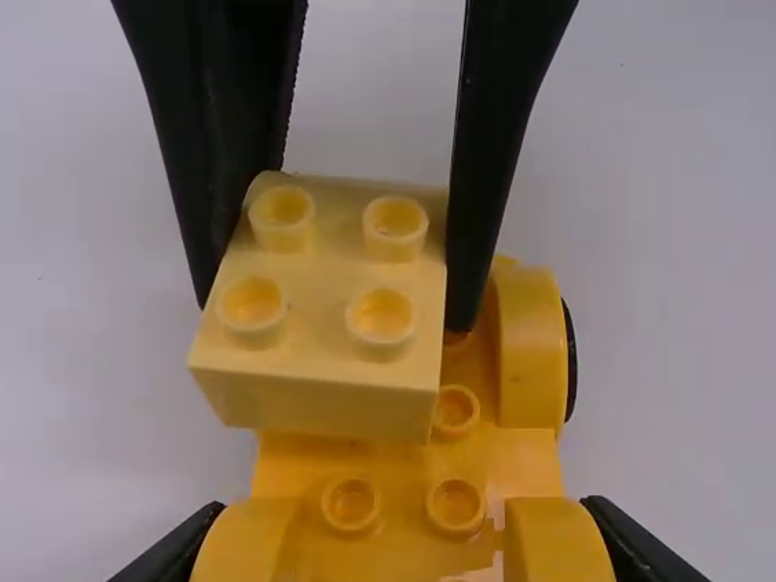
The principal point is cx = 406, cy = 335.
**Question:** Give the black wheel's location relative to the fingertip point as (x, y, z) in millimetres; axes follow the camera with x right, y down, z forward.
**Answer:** (29, -30, 2)

